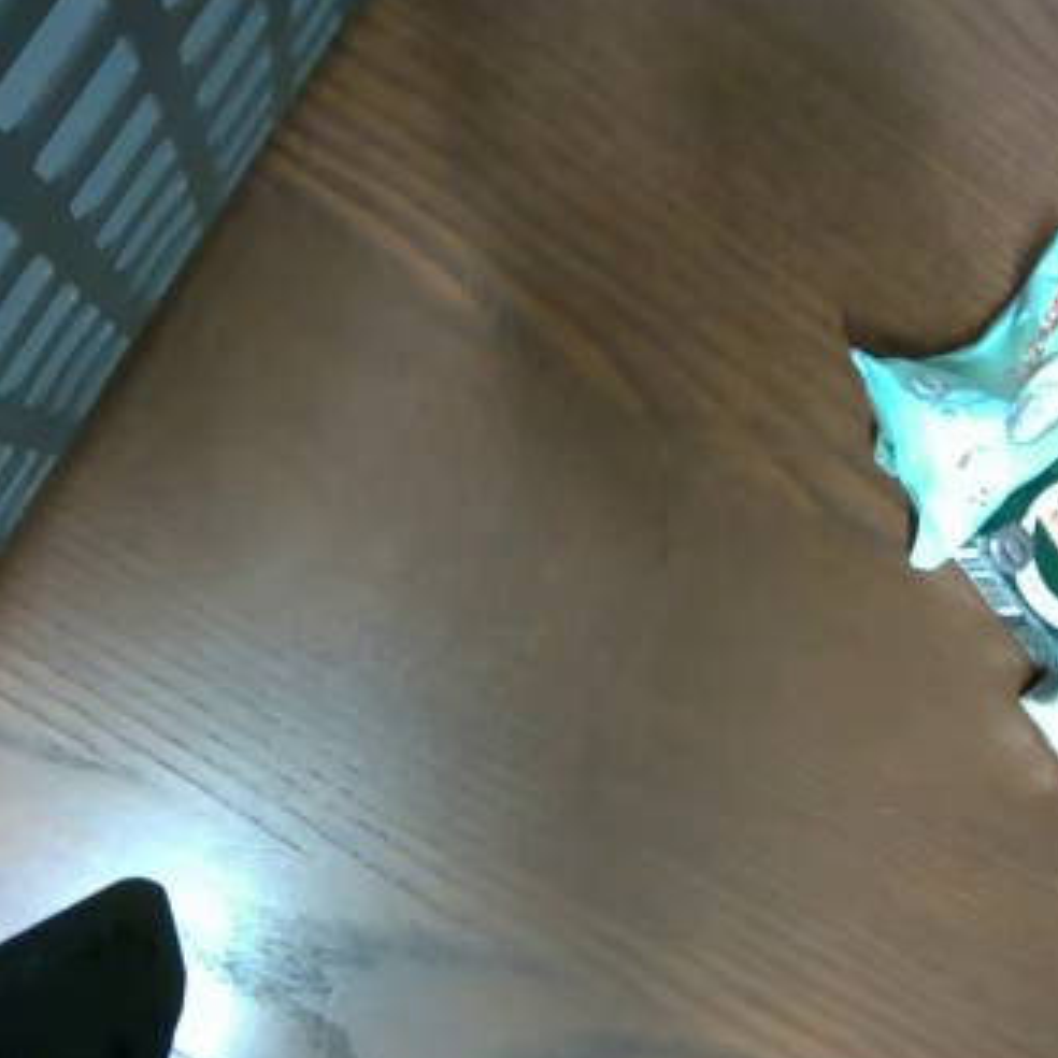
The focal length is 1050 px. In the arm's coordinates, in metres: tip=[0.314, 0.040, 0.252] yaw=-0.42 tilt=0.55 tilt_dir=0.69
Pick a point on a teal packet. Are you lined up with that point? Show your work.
Teal packet: pixel (985, 408)
Spot straight below the gripper: (463, 697)
Offset right in the picture ≈ 0.167 m
Offset up in the picture ≈ 0.099 m
Picture right, in the arm's axes = (cos(yaw), sin(yaw)) = (cos(-0.42), sin(-0.42)) = (0.913, -0.408)
Picture up, in the arm's axes = (-sin(yaw), cos(yaw)) = (0.408, 0.913)
Move = offset right * picture right + offset up * picture up = 0.167 * (0.913, -0.408) + 0.099 * (0.408, 0.913) = (0.193, 0.022) m
Target = tip + move = (0.314, 0.040) + (0.193, 0.022) = (0.507, 0.062) m
Distance to move = sqrt(0.193^2 + 0.022^2) = 0.194 m
Lined up (within 0.02 m)? 0.194 >= 0.02, so no
